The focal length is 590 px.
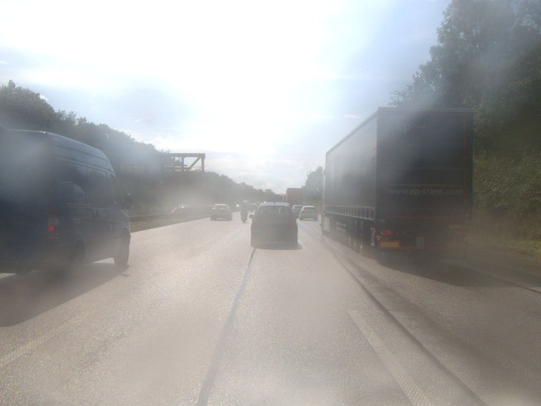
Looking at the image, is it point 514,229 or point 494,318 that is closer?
point 494,318

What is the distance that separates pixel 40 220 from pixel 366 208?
1013cm

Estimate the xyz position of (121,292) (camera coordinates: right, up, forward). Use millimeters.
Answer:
(-2539, -1449, 10110)

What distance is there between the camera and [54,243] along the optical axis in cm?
954

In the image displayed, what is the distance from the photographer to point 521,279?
482 inches

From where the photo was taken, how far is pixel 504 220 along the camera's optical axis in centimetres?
2907

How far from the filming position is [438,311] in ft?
27.8

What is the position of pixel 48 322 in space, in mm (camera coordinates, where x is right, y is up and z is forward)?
(-2785, -1430, 7451)

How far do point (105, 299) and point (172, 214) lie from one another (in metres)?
37.6

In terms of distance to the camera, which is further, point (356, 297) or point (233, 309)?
point (356, 297)

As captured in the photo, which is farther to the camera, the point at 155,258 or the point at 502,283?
the point at 155,258

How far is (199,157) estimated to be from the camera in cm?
7905

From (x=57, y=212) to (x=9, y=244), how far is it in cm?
98

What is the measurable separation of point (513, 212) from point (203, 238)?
1540 centimetres

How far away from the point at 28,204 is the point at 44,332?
263 centimetres

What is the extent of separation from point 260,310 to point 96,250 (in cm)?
469

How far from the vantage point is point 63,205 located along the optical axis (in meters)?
9.99

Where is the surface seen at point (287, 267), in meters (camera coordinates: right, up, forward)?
(0.42, -1.50, 14.41)

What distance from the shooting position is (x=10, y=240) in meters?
8.91

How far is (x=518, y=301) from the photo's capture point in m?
9.54

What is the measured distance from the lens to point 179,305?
9005 millimetres

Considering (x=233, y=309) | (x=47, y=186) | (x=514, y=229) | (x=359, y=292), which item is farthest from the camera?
(x=514, y=229)

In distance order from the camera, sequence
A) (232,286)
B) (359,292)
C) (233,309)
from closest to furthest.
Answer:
(233,309) < (359,292) < (232,286)
